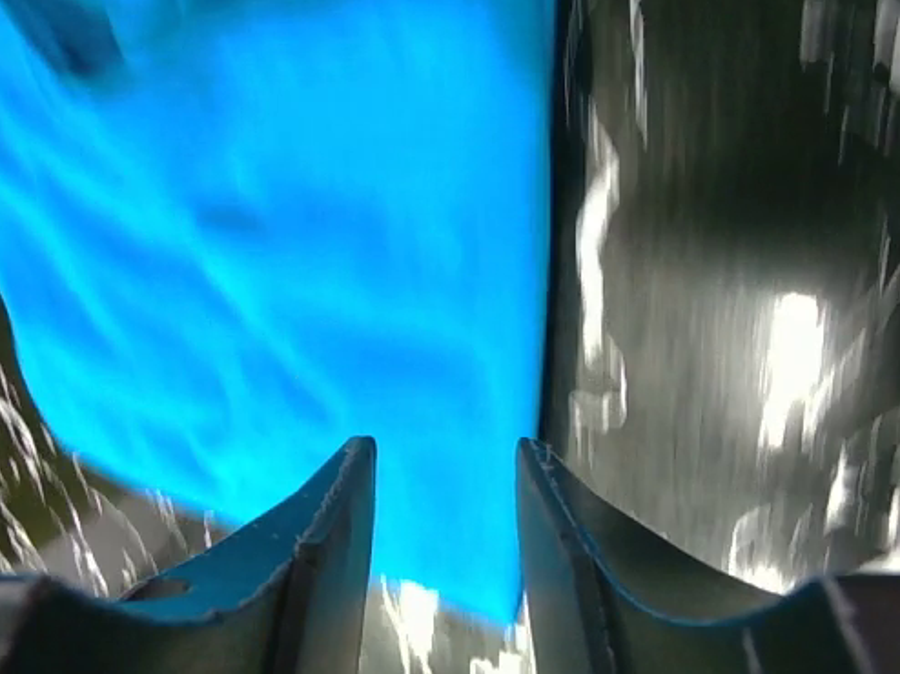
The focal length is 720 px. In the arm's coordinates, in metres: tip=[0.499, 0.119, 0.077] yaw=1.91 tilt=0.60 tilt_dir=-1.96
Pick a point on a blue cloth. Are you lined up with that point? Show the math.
Blue cloth: at (255, 132)
Where the gripper would land if lowered vertically: (531, 350)
Error right in the picture ~ -0.082 m
Error up in the picture ~ 0.051 m
Picture right, in the arm's axes = (cos(yaw), sin(yaw)) = (cos(1.91), sin(1.91)) = (-0.333, 0.943)
Picture up, in the arm's axes = (-sin(yaw), cos(yaw)) = (-0.943, -0.333)
Move = error right * picture right + error up * picture up = -0.082 * (-0.333, 0.943) + 0.051 * (-0.943, -0.333) = (-0.021, -0.094) m
Target = tip + move = (0.499, 0.119) + (-0.021, -0.094) = (0.478, 0.025) m
Distance to move = sqrt((-0.021)**2 + (-0.094)**2) = 0.096 m
Lined up (within 0.02 m)? 0.096 >= 0.02, so no
